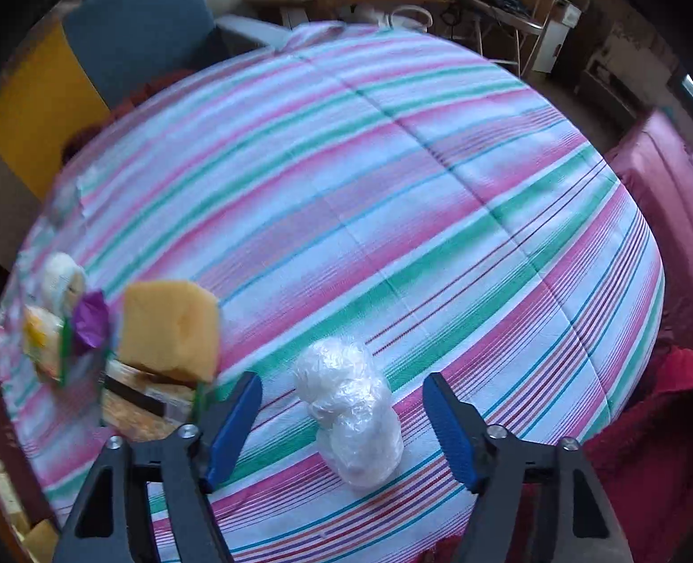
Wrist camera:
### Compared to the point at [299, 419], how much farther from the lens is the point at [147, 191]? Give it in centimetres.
6.7

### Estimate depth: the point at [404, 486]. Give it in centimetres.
12.1

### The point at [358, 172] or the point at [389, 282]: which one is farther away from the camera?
point at [358, 172]

